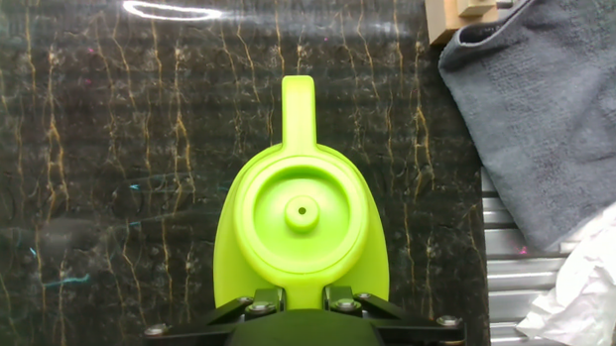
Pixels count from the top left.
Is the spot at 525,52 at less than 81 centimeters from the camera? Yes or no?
yes
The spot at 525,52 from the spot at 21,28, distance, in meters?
Just about 0.612 meters.
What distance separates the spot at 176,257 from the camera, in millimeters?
Its depth is about 543 millimeters.
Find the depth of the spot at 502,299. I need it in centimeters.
I'd say 56.6 centimeters.
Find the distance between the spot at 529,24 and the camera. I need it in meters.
Close to 0.554 meters.
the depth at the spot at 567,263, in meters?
0.564 meters or so.
